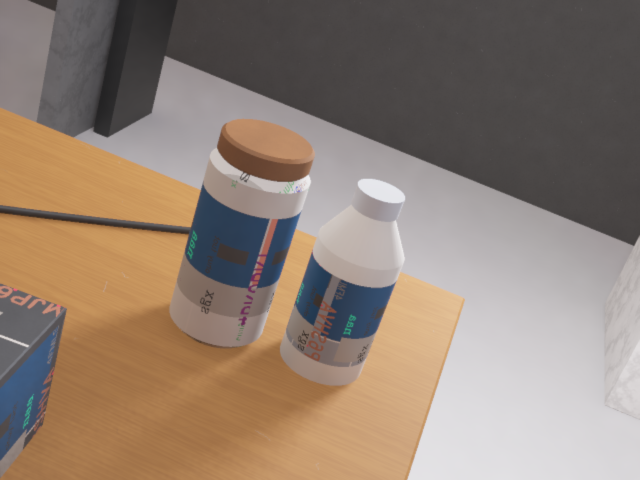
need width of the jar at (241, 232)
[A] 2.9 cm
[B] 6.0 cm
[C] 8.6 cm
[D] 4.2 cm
B
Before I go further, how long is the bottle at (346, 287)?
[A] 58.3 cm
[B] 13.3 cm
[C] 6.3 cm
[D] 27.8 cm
B
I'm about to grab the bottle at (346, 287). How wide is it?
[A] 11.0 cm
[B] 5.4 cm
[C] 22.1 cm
B
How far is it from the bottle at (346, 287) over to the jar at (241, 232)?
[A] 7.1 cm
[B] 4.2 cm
A
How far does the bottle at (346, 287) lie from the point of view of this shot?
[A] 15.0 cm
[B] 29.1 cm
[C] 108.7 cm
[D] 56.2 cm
D
